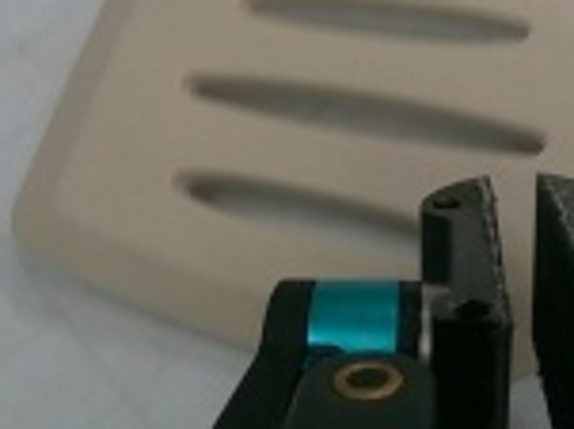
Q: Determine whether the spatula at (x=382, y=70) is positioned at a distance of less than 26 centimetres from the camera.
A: yes
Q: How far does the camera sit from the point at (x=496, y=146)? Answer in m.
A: ~0.132 metres
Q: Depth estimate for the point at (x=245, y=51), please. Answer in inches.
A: ~6.2 inches
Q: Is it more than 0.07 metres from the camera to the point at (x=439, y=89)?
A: yes
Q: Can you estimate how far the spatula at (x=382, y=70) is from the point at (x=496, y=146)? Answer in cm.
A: ~2.7 centimetres
